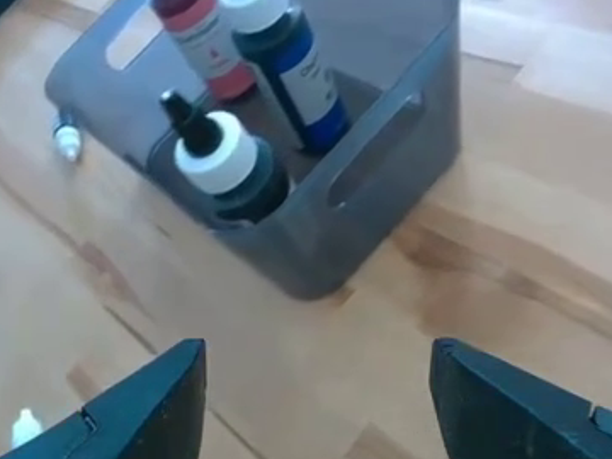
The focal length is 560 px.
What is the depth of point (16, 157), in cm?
43.7
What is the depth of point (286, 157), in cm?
31.3
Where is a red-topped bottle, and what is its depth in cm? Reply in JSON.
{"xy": [184, 2], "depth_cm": 29.4}
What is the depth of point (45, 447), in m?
0.064
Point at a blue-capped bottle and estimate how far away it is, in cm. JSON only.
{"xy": [267, 19], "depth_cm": 23.3}
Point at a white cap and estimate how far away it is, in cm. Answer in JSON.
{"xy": [215, 172], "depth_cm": 19.6}
